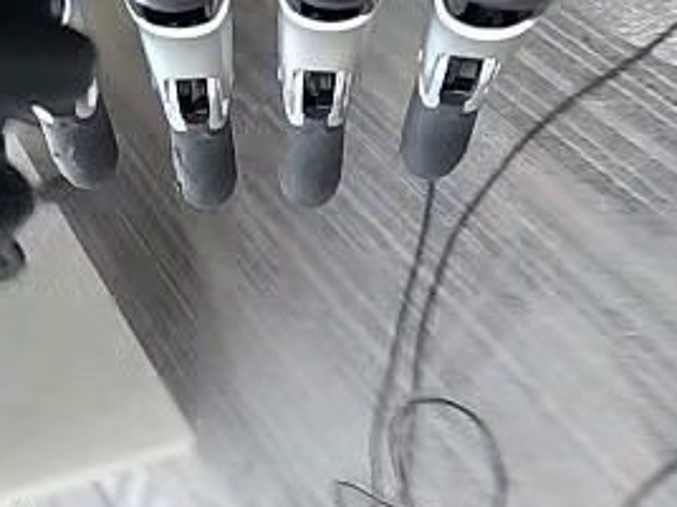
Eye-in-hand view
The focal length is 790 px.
Input: Using depth, how far is the surface at (309, 465) from the surface at (119, 354)?
(1) 5 cm
(2) 12 cm
(3) 25 cm
(4) 54 cm
Output: 4
Input: Is the surface at (352, 379) further back in the scene than the surface at (160, 261)?
(1) Yes
(2) No
Output: 2
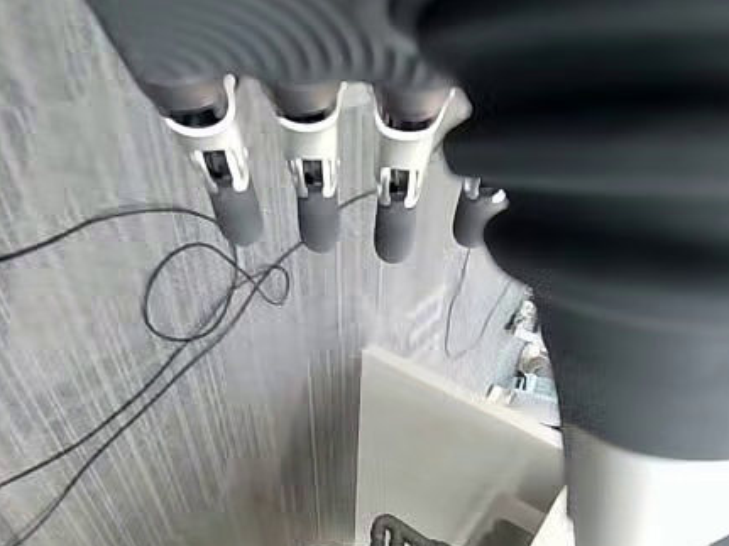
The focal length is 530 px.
Input: Using depth, how far is the surface at (80, 401) from the surface at (298, 426)?
(1) 62 cm
(2) 36 cm
Output: 1
Input: Is the surface at (332, 489) further back in the scene than the surface at (98, 262)?
(1) Yes
(2) No
Output: 1
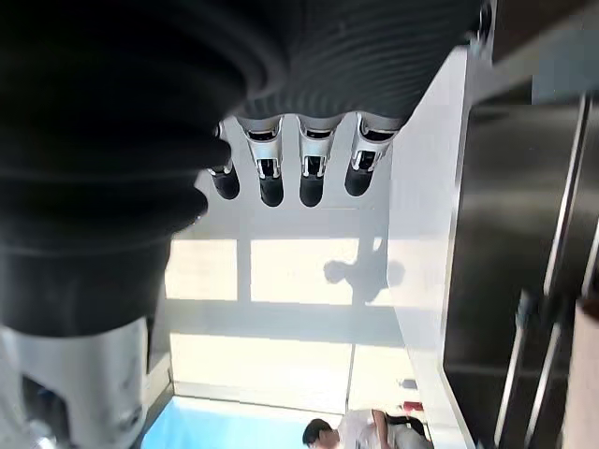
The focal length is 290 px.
Input: Using depth, how far is the surface at (269, 168) from the surface at (288, 108)?
(1) 3 cm
(2) 5 cm
(3) 8 cm
Output: 3
Input: Is the surface at (269, 168) further back in the scene than the surface at (288, 108)?
(1) Yes
(2) No
Output: 1
